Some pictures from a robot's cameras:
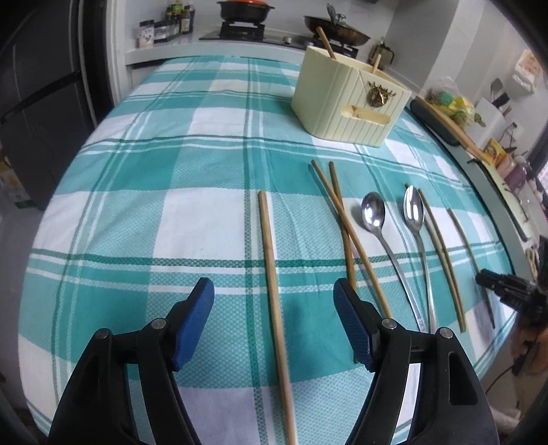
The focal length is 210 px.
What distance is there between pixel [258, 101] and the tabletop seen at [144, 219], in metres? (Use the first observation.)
0.291 m

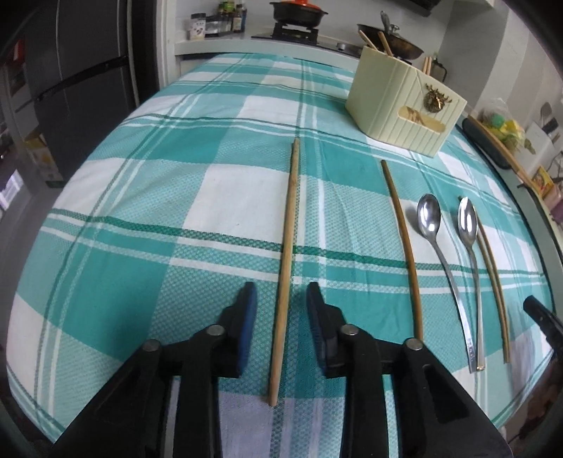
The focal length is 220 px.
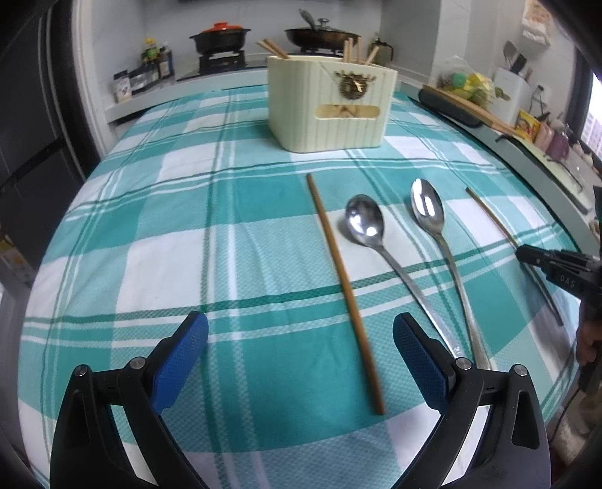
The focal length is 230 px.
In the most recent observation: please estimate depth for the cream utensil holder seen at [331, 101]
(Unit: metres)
0.238 m

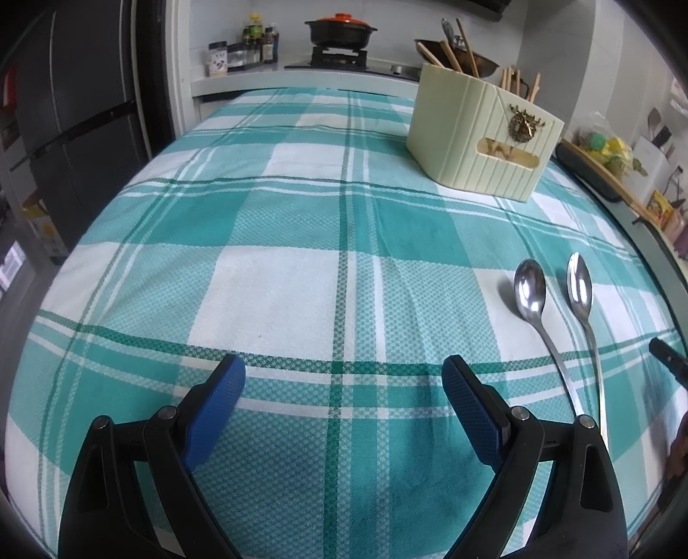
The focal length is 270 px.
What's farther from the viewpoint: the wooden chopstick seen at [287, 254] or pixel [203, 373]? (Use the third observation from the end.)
the wooden chopstick seen at [287, 254]

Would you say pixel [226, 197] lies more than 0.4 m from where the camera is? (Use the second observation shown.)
no

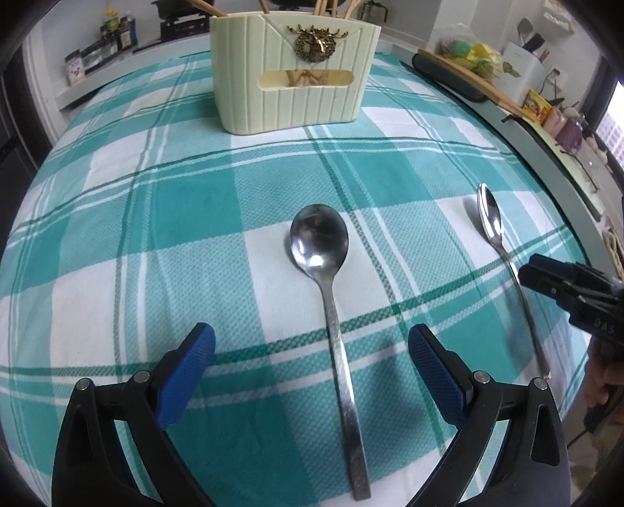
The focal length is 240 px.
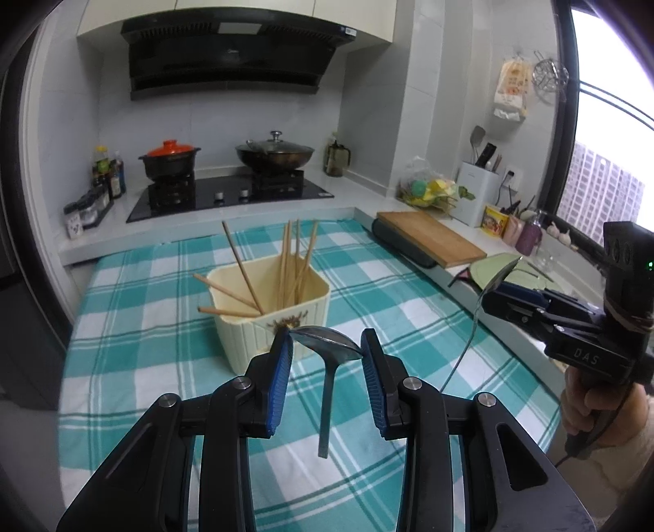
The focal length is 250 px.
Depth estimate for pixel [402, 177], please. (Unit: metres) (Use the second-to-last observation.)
0.206 m

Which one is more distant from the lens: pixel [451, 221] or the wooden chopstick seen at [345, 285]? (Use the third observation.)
pixel [451, 221]

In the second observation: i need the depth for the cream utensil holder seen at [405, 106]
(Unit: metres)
0.218 m

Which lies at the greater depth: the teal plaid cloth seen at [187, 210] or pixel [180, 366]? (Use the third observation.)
the teal plaid cloth seen at [187, 210]

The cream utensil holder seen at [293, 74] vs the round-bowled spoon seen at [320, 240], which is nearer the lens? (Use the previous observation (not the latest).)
the round-bowled spoon

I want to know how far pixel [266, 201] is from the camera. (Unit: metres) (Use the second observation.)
0.171 m

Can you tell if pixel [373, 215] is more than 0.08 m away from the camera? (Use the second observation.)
yes

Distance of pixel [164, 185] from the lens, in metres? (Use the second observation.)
0.165 m

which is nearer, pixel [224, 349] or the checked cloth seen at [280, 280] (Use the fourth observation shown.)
pixel [224, 349]

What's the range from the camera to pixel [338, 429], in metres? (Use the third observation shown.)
0.100 m

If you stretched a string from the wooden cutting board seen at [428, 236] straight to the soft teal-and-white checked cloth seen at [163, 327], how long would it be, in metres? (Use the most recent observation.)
0.702 m

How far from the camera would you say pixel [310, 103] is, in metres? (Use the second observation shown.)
0.307 m

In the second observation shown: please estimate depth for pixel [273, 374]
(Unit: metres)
0.100 m

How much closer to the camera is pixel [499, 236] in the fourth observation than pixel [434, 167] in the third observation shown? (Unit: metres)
0.082 m

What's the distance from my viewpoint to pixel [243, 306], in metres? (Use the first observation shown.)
0.148 m

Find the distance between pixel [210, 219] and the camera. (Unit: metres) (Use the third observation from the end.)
0.185 m

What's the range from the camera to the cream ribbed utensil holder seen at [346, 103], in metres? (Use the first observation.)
0.244 m

